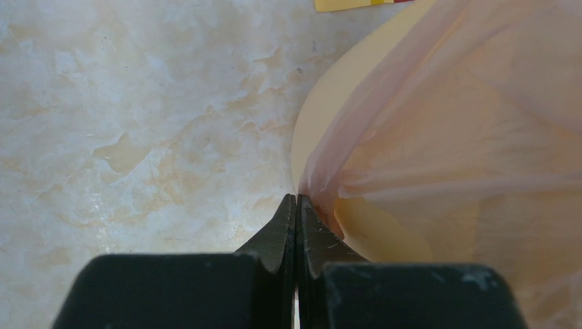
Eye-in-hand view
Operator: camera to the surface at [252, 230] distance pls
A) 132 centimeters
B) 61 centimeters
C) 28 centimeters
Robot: C
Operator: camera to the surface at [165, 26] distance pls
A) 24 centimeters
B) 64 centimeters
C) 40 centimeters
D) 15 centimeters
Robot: A
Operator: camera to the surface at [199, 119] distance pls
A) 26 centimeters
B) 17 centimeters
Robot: A
